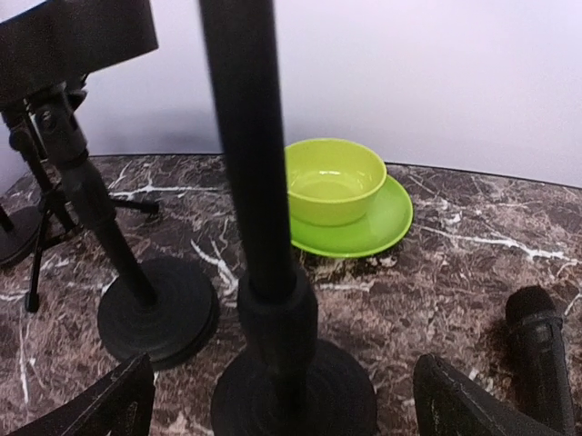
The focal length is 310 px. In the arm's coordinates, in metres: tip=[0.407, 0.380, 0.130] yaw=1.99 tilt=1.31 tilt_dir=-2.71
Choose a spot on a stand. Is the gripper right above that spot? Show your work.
Stand: pixel (294, 385)
Spot straight below the gripper: (283, 376)
Error right in the picture ≈ 0.002 m
Error up in the picture ≈ 0.010 m (as if seen from straight overhead; perspective puts the point's pixel below the landing spot)
Picture right, in the arm's axes = (cos(yaw), sin(yaw)) = (cos(1.99), sin(1.99)) = (-0.407, 0.913)
Picture up, in the arm's axes = (-sin(yaw), cos(yaw)) = (-0.913, -0.407)
Move = error right × picture right + error up × picture up = 0.002 × (-0.407, 0.913) + 0.010 × (-0.913, -0.407) = (-0.010, -0.002) m
New position = tip + move = (0.407, 0.380) + (-0.010, -0.002) = (0.397, 0.378) m
Length of the move = √((-0.010)² + (-0.002)²) = 0.010 m
Lined up (within 0.02 m)? 0.010 < 0.02, so yes
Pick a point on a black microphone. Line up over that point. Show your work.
Black microphone: pixel (534, 322)
Spot straight below the gripper: (283, 376)
Error right in the picture ≈ 0.174 m
Error up in the picture ≈ 0.040 m
Picture right, in the arm's axes = (cos(yaw), sin(yaw)) = (cos(1.99), sin(1.99)) = (-0.407, 0.913)
Picture up, in the arm's axes = (-sin(yaw), cos(yaw)) = (-0.913, -0.407)
Move = error right × picture right + error up × picture up = 0.174 × (-0.407, 0.913) + 0.040 × (-0.913, -0.407) = (-0.107, 0.143) m
New position = tip + move = (0.407, 0.380) + (-0.107, 0.143) = (0.300, 0.523) m
Length of the move = √((-0.107)² + 0.143²) = 0.179 m
Lined up before moving (within 0.02 m)? 0.179 ≥ 0.02, so no
